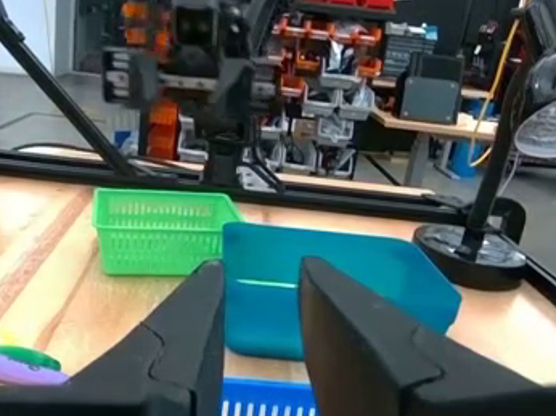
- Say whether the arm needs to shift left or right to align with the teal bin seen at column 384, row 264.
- Right.
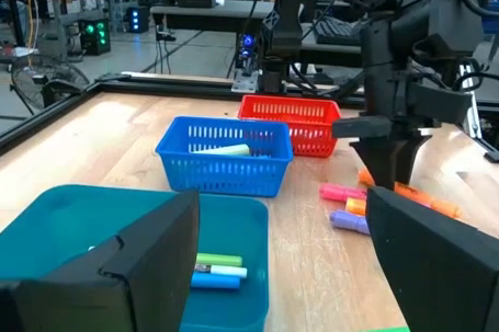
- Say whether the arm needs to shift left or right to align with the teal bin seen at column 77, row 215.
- Left.
